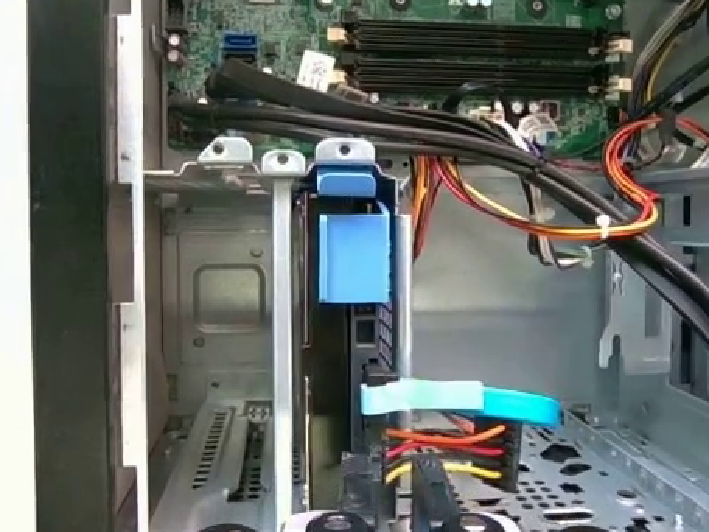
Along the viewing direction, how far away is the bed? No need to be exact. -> This image doesn't seem to have a bed in it.
Say the depth of the spot at (20, 291). No need to be exact. -> It's 0.32 m away.
Which is the more distant of the spot at (240, 231) and the spot at (317, 280)? -> The spot at (240, 231) is more distant.
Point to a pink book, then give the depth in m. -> I don't see any pink book in this image.
Find the depth of the disk. No need to be exact. -> Estimated at 0.18 m.
